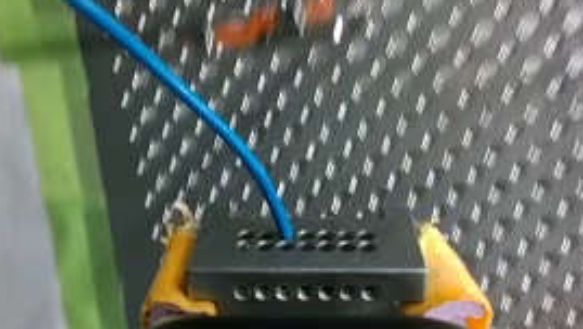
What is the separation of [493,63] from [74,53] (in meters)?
0.221

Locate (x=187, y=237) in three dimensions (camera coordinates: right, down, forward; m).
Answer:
(-0.021, 0.014, 0.129)

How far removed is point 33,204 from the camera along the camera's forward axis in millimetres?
397

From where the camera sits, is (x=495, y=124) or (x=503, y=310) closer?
(x=495, y=124)

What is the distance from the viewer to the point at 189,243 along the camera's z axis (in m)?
0.127

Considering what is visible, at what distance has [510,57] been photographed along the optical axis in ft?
1.006

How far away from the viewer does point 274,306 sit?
0.371 ft

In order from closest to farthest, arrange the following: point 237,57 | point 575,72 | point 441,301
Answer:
point 441,301 < point 575,72 < point 237,57

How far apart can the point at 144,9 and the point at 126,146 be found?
7.7 cm

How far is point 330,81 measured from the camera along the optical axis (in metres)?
0.329

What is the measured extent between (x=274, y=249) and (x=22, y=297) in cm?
35.4

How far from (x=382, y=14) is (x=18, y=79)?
0.210 m

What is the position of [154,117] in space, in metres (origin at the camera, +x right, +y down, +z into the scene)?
(-0.075, -0.026, 0.359)

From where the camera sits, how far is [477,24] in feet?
1.003

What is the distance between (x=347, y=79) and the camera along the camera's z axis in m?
0.327

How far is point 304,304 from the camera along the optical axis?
112 millimetres

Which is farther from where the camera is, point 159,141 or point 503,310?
point 159,141
